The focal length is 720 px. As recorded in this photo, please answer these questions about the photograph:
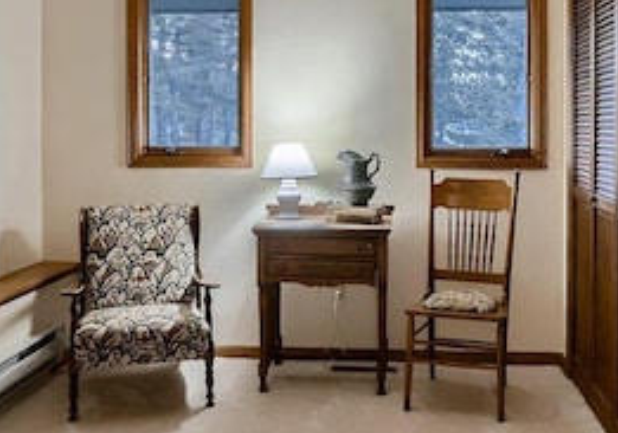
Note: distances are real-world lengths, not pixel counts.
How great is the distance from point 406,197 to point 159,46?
66.4 inches

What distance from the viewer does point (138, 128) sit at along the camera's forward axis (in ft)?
13.8

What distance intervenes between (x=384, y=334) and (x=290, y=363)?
81cm

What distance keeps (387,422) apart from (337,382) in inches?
23.5

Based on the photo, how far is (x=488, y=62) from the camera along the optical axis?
396 cm

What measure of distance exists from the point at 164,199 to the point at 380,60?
4.87ft

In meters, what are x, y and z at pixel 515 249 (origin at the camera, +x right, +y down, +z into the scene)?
(1.16, 0.18, 3.95)

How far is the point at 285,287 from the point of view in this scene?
4.21 meters

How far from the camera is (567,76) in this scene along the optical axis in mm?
3705

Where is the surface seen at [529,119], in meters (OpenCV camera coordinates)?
(1.24, -0.55, 3.93)

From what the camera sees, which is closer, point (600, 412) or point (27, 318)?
point (600, 412)

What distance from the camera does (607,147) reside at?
299cm

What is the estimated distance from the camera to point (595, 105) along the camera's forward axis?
3142 mm

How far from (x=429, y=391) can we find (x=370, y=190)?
42.6 inches

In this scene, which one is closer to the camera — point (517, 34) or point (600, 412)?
point (600, 412)

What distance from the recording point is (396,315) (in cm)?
414

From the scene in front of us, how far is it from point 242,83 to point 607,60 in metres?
2.01

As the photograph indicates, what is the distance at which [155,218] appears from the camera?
12.6ft

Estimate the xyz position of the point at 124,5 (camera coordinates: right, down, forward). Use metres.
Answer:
(-1.06, -1.23, 4.16)

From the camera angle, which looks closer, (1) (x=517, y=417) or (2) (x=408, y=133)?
(1) (x=517, y=417)

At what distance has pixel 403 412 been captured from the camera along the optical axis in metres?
3.36
